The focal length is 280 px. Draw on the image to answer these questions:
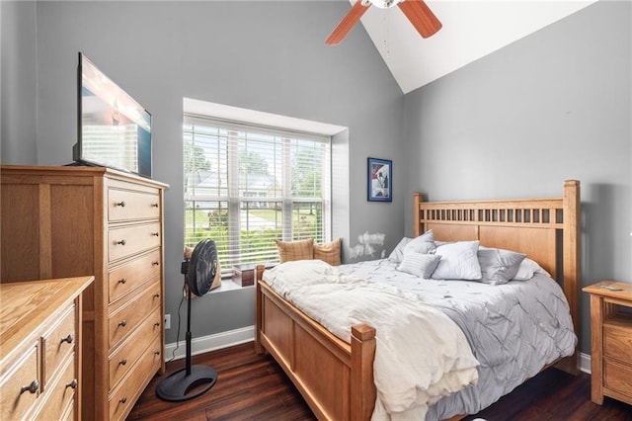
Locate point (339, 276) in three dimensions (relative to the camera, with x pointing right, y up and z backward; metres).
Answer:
(0.18, -0.51, -2.14)

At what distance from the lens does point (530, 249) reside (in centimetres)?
249

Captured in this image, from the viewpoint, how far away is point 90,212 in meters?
1.33

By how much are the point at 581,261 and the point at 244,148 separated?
3286 mm

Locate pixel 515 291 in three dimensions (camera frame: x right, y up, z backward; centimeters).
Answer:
(139, -56, -193)

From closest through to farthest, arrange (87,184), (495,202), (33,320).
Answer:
1. (33,320)
2. (87,184)
3. (495,202)

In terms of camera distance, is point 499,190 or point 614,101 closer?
point 614,101

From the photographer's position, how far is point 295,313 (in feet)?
5.87

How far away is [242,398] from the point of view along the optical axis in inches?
75.0

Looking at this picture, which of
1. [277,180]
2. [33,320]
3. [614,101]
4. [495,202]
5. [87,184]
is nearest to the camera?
[33,320]

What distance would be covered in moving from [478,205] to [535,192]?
48cm

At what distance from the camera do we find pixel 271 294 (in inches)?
88.0

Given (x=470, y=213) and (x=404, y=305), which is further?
(x=470, y=213)

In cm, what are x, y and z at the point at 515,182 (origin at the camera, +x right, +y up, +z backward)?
(192, 27, -266)

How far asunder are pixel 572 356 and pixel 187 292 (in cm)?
306

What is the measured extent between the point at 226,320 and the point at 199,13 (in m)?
2.85

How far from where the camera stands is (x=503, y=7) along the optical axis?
8.27ft

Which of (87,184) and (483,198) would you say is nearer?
(87,184)

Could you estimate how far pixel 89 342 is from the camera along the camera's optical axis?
1.34 meters

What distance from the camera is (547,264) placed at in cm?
237

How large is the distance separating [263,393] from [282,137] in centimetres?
259

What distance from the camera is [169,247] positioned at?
242 cm

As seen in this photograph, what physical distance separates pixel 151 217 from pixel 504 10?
3.47 meters
